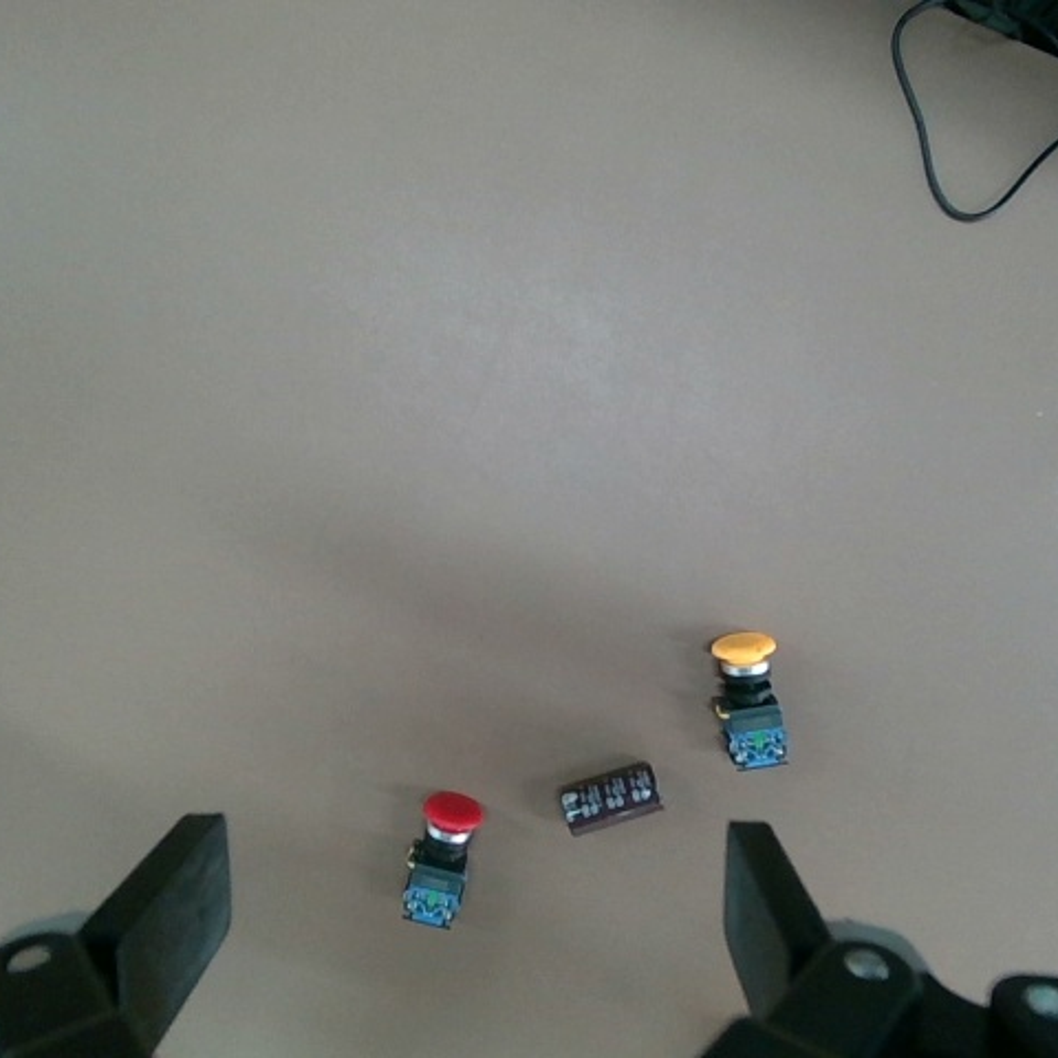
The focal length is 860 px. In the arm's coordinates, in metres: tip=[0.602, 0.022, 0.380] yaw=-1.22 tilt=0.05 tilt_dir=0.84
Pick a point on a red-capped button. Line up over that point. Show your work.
Red-capped button: pixel (455, 814)
Where the gripper would land: (532, 582)
Gap right in the image ~ -0.050 m
Gap up in the image ~ -0.145 m
Image right, in the arm's axes = (cos(yaw), sin(yaw)) = (cos(-1.22), sin(-1.22)) = (0.344, -0.939)
Image up, in the arm's axes = (-sin(yaw), cos(yaw)) = (0.939, 0.344)
Move = gap right * image right + gap up * image up = -0.050 * (0.344, -0.939) + (-0.145) * (0.939, 0.344) = (-0.153, -0.003) m
New position = tip + move = (0.602, 0.022) + (-0.153, -0.003) = (0.449, 0.019) m
Length of the move = sqrt((-0.153)**2 + (-0.003)**2) = 0.153 m
Lined up to begin with (within 0.02 m)? 0.153 >= 0.02, so no
